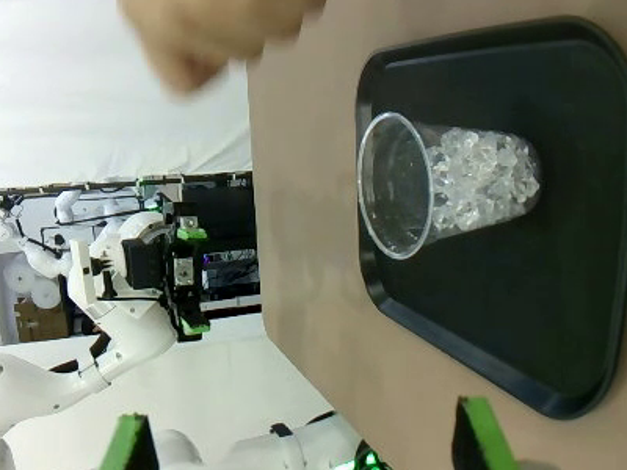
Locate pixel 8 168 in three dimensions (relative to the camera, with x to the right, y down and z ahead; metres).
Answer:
(-1.369, -0.309, 2.256)

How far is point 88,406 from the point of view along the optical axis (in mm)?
1685

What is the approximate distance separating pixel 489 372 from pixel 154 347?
0.469 metres

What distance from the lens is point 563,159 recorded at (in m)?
0.344

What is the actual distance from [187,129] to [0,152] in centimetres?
86.9

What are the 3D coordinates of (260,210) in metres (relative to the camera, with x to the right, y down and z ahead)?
(-0.091, -0.042, 0.969)

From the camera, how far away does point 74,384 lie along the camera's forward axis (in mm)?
717

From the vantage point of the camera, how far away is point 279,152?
0.848 m

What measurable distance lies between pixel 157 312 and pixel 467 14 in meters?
0.520

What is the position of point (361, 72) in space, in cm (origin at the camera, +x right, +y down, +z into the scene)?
(5.0, -16.2, 54.5)

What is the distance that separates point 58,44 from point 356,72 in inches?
81.31

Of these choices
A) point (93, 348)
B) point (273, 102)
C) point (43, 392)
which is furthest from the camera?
point (273, 102)

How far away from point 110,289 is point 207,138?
195.0cm

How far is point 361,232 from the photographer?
606 mm

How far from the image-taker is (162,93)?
2371mm

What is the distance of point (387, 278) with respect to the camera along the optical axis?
0.581m

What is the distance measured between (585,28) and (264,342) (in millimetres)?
1705

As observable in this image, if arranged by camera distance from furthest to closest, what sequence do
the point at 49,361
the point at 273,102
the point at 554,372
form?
the point at 49,361, the point at 273,102, the point at 554,372

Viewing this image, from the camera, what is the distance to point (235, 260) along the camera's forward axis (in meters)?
3.511

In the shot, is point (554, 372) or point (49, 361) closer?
point (554, 372)

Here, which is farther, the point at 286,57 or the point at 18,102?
the point at 18,102

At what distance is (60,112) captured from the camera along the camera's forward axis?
2258 mm

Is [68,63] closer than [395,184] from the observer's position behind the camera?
No
